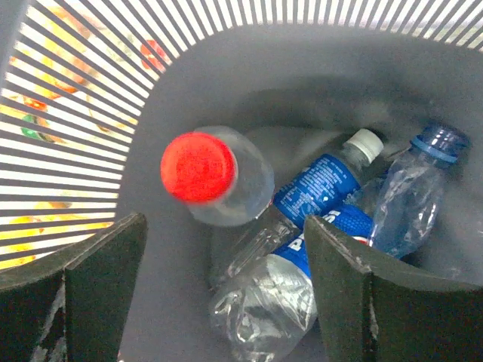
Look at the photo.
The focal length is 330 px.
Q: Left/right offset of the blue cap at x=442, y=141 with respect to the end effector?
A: Right: 14.4 centimetres.
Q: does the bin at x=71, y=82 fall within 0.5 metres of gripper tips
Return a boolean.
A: True
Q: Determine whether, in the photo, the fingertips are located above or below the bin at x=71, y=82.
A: Below.
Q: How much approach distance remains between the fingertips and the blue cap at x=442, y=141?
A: 8.0 centimetres.
